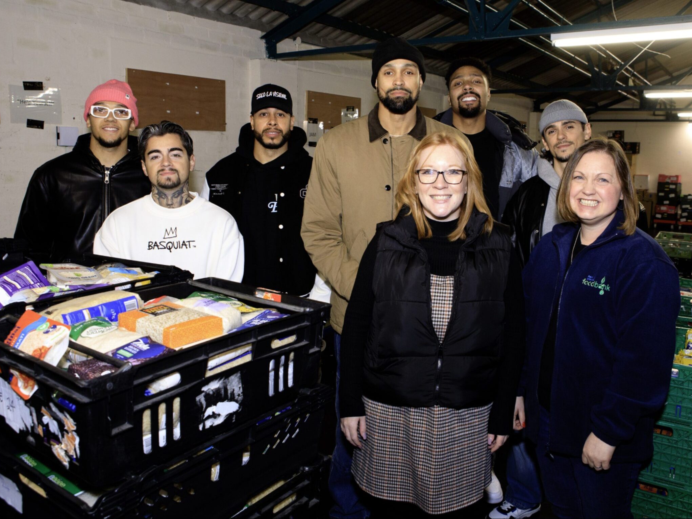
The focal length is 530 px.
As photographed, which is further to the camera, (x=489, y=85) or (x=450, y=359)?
(x=489, y=85)

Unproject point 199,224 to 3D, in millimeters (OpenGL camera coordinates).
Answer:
(-642, 156, -2360)

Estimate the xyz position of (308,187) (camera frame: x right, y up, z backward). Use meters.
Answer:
(-0.17, 0.33, -2.39)

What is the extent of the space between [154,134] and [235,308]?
1243 mm

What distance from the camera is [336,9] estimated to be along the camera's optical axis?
22.5 ft

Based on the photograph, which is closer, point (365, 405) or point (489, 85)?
point (365, 405)

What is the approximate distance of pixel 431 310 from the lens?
1694 millimetres

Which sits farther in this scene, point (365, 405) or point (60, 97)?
point (60, 97)

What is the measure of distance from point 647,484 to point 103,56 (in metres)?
5.47

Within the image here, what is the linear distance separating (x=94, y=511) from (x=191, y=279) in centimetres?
98

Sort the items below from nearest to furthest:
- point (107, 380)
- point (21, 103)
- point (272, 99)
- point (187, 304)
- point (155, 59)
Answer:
point (107, 380)
point (187, 304)
point (272, 99)
point (21, 103)
point (155, 59)

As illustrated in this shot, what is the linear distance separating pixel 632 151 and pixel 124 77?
1640 centimetres

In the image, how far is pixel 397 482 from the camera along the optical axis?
179 cm

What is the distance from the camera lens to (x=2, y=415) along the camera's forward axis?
1.32 meters

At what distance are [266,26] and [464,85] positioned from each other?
14.9ft

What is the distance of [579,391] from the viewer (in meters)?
1.76

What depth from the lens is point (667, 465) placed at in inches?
97.2

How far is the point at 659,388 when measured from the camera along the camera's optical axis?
5.34 feet

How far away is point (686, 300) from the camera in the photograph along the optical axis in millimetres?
3169

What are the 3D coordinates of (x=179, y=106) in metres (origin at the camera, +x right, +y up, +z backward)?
(-1.79, 1.65, -5.80)

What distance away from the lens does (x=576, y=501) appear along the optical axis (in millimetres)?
1831

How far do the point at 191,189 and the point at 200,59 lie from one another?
1481 mm

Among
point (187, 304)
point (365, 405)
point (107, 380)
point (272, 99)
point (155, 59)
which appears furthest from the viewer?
point (155, 59)
